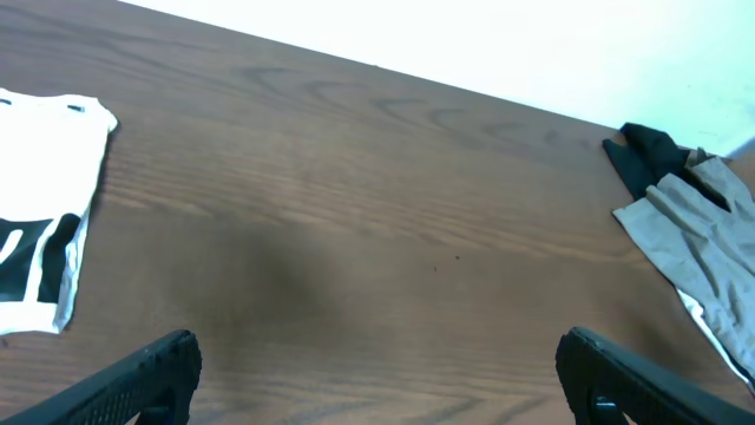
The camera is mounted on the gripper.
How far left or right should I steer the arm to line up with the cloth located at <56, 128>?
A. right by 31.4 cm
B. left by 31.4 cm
B
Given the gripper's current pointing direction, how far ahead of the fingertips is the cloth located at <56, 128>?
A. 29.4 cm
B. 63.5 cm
A
